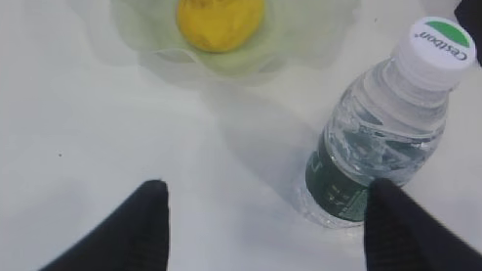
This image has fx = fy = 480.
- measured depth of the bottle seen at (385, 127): 0.242 m
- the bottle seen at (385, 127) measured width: 0.056 m
